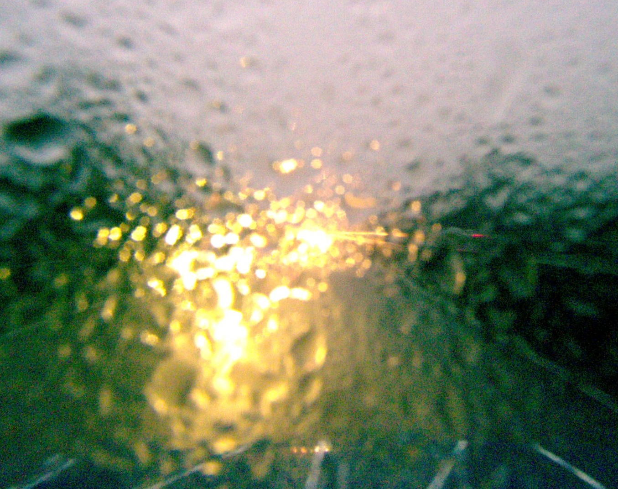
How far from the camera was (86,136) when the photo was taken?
21.6 meters

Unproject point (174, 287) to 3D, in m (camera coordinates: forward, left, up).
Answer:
(11.94, 3.76, -1.20)

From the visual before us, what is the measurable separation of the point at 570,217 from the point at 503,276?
104ft

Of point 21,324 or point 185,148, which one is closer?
point 21,324

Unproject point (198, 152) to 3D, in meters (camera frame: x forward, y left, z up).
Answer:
(41.73, 10.95, 9.21)

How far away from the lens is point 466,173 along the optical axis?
49.1 meters

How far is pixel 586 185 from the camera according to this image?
3278cm

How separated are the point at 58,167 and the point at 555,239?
37.9 metres

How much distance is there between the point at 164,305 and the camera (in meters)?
9.96

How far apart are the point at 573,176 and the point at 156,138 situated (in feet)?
107

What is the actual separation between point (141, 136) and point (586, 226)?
3244cm

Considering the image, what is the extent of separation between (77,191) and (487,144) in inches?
1766

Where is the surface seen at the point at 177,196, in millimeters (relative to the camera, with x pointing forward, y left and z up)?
(39942, 12419, 4627)

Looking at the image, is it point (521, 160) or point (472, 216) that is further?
point (472, 216)

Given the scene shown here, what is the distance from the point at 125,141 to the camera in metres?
22.9

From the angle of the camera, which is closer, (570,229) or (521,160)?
(570,229)

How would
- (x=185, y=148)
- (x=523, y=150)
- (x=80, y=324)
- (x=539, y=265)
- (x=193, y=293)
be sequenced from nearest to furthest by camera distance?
(x=539, y=265) → (x=80, y=324) → (x=193, y=293) → (x=185, y=148) → (x=523, y=150)

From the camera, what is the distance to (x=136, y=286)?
13540 mm

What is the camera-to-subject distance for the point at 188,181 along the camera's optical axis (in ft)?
136

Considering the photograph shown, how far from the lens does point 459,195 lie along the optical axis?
193ft

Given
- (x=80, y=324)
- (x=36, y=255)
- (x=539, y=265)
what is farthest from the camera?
(x=36, y=255)

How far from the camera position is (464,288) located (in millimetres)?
10203

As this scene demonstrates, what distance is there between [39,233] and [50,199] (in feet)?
5.86
